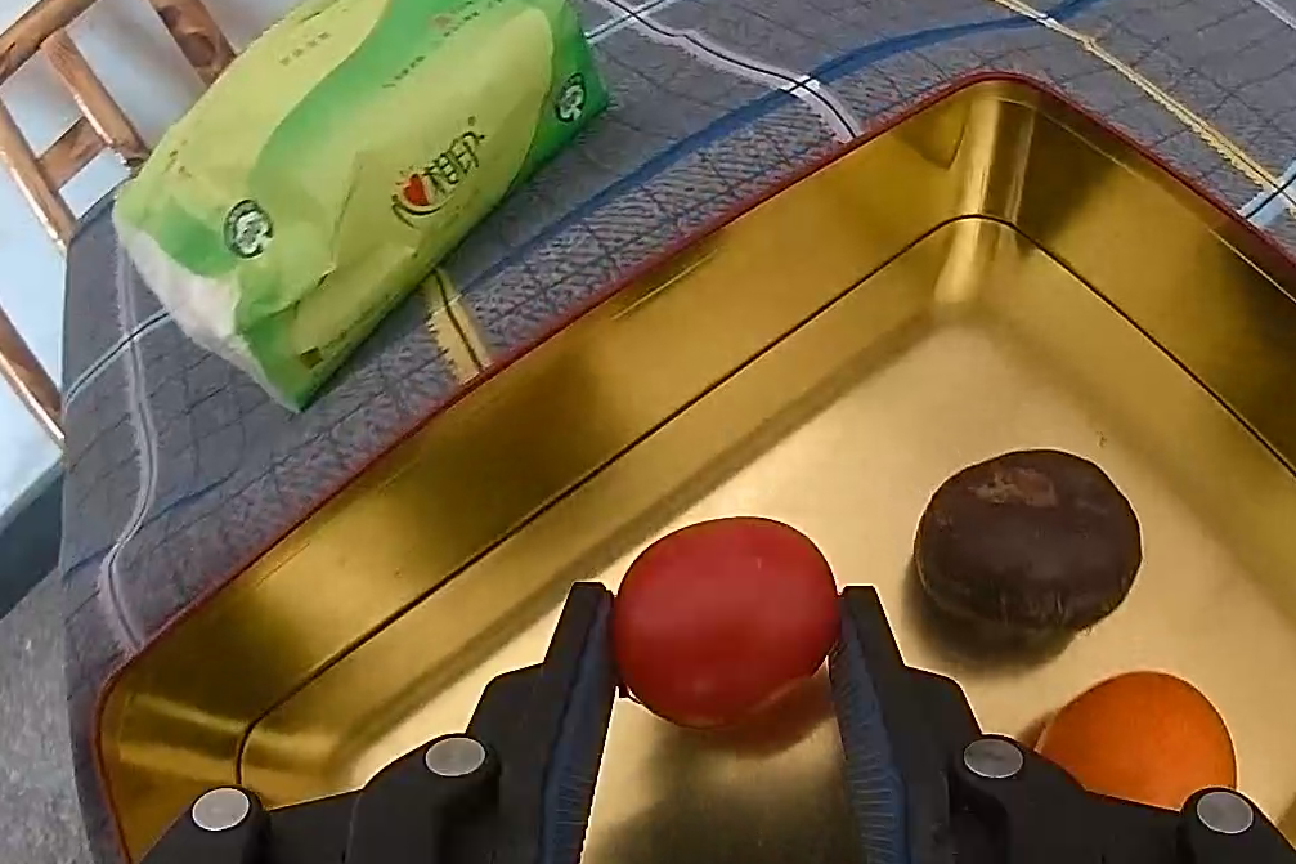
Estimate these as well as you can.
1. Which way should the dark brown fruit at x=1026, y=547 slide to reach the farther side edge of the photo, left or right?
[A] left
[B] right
A
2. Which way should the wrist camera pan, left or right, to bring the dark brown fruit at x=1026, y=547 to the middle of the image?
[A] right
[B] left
A
